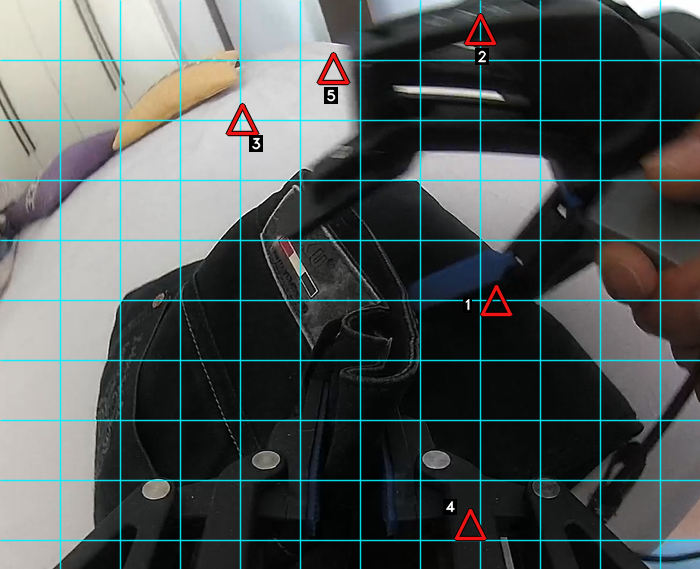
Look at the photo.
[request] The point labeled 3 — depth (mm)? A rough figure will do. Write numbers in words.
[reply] Six hundred fifty-eight millimetres
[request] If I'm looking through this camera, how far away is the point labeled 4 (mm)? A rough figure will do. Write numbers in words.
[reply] Fifty-four millimetres
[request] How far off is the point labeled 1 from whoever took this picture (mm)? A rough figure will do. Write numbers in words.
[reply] One hundred seventy-seven millimetres
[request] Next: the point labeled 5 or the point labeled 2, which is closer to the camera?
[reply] The point labeled 2
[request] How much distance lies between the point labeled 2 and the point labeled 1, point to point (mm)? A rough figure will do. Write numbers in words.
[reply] One hundred thirty-five millimetres
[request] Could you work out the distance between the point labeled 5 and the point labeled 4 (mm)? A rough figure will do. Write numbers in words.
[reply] Nine hundred thirty-five millimetres
